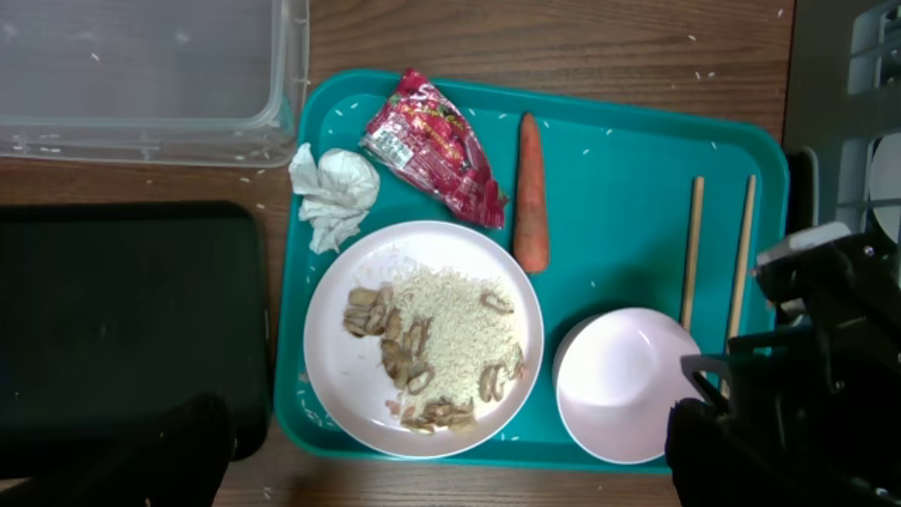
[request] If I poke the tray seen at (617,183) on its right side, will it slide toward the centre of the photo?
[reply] Yes.
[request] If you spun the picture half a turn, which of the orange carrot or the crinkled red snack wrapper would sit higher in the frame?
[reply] The orange carrot.
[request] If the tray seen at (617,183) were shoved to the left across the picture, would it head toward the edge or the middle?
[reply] The middle.
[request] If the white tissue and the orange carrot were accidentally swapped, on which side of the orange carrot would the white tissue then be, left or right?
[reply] Right.
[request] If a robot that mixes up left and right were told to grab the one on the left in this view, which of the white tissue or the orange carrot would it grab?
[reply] The orange carrot.
